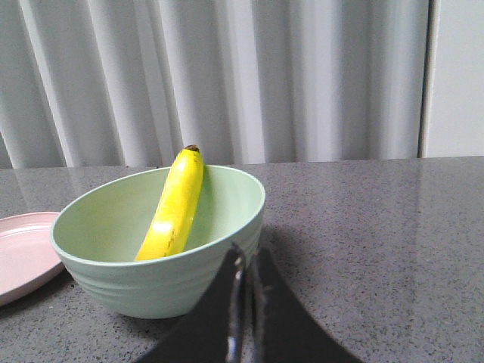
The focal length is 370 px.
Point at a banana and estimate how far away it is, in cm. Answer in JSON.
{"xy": [175, 208], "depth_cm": 38.8}
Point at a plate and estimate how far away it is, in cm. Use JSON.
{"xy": [19, 254], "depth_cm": 47.3}
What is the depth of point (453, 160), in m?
0.628
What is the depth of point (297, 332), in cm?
7.2
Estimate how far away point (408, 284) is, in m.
0.358
